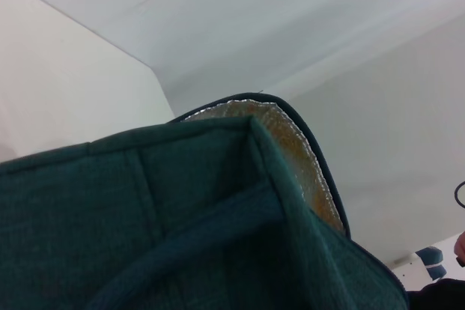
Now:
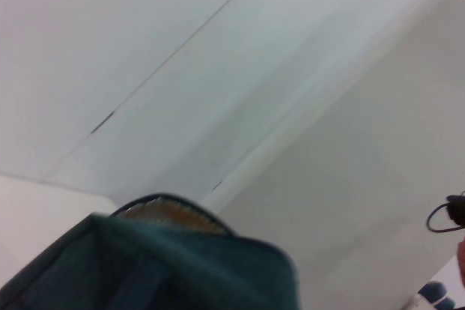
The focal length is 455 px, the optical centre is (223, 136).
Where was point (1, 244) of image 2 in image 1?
[44, 80]
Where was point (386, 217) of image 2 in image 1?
[413, 174]
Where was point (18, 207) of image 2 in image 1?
[66, 49]
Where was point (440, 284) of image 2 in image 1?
[439, 252]
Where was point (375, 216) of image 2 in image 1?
[402, 170]
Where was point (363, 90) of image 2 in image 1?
[440, 39]
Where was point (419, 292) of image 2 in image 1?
[417, 252]
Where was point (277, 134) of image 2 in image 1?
[335, 59]
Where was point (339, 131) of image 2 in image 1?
[398, 75]
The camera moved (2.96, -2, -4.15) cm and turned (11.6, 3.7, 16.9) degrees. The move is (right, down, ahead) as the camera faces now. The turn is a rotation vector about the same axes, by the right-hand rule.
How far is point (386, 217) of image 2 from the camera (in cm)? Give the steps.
Same point in image 1: (413, 174)
Lens distortion: small
Without the rotation = (413, 174) rotated by (-11.6, -3.7, -16.9) degrees = (400, 212)
Shift in x = 400 - 386 = 14 px
Pixels from centre = 400 - 223 = 177 px
Depth = (focal length × move right - pixels from centre × move ahead) / shift = (455 × 2.96 - 177 × (-4.15)) / 14 = (1346.8 - (-734.55)) / 14 = 2081.35 / 14 = 148.7 cm
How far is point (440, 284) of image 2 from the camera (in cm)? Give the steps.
Same point in image 1: (439, 252)
Lens distortion: small
Without the rotation = (439, 252) rotated by (-11.6, -3.7, -16.9) degrees = (454, 282)
Shift in x = 454 - 440 = 14 px
Pixels from centre = 454 - 223 = 231 px
Depth = (focal length × move right - pixels from centre × move ahead) / shift = (455 × 2.96 - 231 × (-4.15)) / 14 = (1346.8 - (-958.65)) / 14 = 2305.45 / 14 = 164.7 cm
